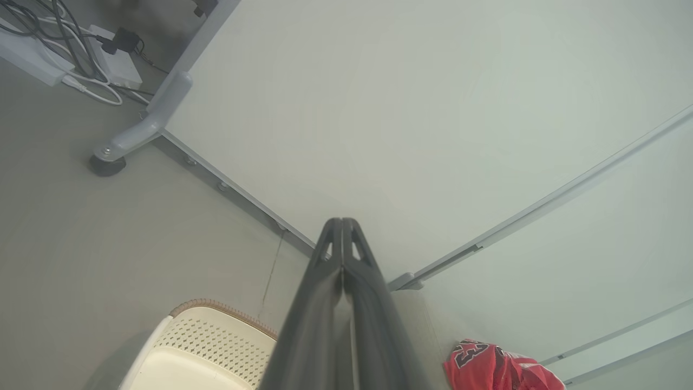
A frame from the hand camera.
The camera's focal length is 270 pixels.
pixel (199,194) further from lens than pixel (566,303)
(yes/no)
No.
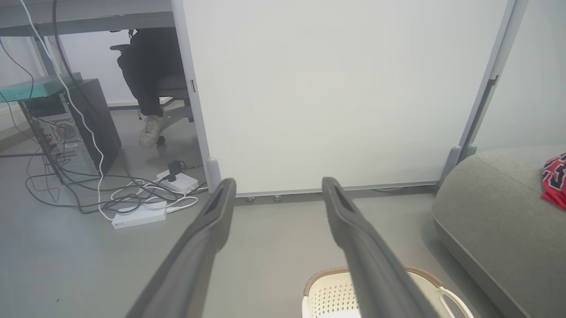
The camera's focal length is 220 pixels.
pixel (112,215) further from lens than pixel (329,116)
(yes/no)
Yes.
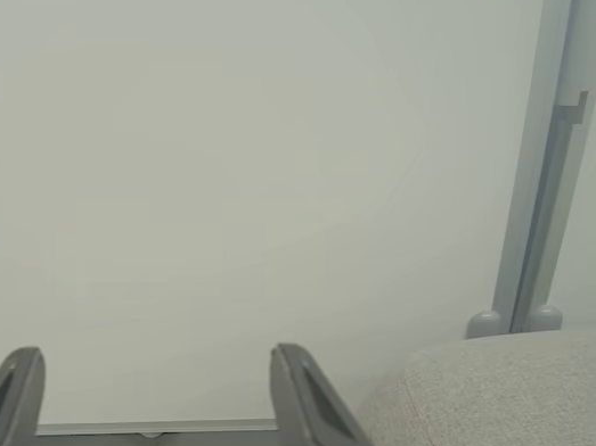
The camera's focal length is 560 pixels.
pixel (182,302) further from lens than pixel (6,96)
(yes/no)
Yes.
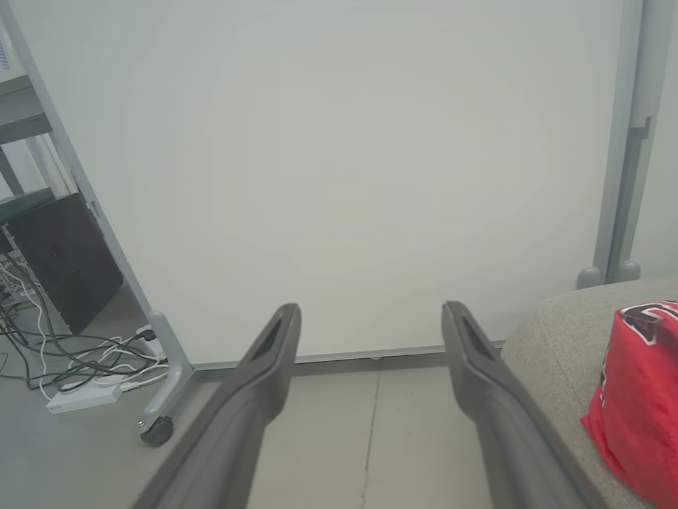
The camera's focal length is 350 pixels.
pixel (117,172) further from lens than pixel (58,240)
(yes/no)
No.
